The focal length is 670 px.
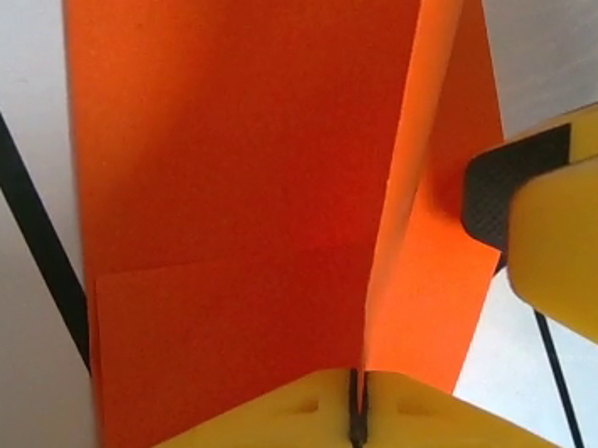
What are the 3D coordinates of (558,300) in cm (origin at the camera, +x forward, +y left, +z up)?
(7.9, -3.1, -0.9)

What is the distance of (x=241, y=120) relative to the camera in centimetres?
10.9

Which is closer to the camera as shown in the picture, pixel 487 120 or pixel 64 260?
pixel 64 260

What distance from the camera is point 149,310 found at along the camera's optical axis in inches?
3.93

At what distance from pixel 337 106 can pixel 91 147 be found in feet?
0.14

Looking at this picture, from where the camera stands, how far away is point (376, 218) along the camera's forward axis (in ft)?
0.39

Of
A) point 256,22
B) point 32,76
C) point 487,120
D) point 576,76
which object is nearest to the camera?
point 32,76

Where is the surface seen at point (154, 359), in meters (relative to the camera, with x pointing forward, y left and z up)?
(0.100, 0.021, -0.019)

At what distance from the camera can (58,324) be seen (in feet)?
0.30

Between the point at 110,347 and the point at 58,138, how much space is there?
1.17 inches

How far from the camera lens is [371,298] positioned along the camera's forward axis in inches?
4.76

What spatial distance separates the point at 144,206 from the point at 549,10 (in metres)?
0.13

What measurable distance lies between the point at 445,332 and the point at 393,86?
5.3 cm

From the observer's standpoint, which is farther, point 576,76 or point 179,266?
point 576,76

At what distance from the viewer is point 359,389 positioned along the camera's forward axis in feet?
0.28

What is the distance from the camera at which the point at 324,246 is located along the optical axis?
0.12 meters

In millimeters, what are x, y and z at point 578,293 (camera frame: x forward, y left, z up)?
(77, -33, -8)

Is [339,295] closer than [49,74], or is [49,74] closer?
[49,74]

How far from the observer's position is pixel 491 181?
12.4cm

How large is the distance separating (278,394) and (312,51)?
2.34 inches

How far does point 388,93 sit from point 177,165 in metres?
0.04

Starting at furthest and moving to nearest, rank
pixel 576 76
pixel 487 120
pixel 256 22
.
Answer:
1. pixel 576 76
2. pixel 487 120
3. pixel 256 22

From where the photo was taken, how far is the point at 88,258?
0.10 meters
